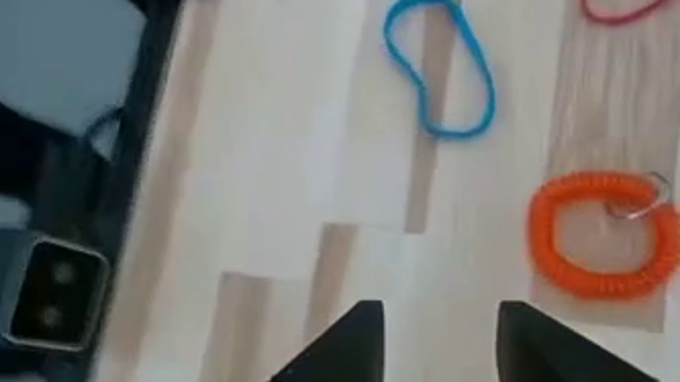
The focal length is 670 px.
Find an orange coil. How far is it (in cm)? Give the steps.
Position in the image: (615, 188)
Endpoints: (607, 172), (607, 297)
Size in pixels = 297 - 172 = 125 px
Real size ≈ 4.5 cm
Distance from the camera = focal length * real size / size in pixels = 670 * 4.5 / 125 = 24.1 cm
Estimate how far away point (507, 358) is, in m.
0.097
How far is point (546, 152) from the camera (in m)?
0.253
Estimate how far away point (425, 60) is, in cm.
27.8
